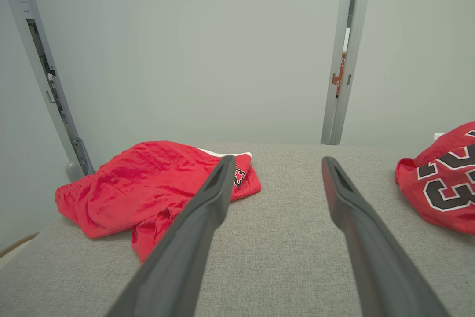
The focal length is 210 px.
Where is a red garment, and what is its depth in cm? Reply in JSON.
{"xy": [133, 196], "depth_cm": 27.3}
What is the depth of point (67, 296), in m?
0.196
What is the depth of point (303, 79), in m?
0.724
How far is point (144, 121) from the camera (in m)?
0.797
